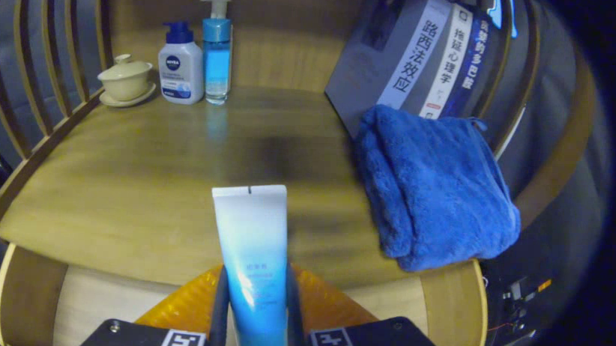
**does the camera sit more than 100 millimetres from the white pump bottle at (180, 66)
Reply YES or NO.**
YES.

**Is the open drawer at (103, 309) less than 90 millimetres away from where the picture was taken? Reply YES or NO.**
NO.

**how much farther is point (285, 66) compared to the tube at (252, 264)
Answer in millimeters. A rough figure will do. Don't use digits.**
Two hundred seventy-three millimetres.

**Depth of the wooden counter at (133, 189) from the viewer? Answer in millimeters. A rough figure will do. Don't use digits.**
One hundred eighty-two millimetres.

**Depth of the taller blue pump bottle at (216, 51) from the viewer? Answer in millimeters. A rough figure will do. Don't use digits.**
Two hundred seventy-six millimetres.

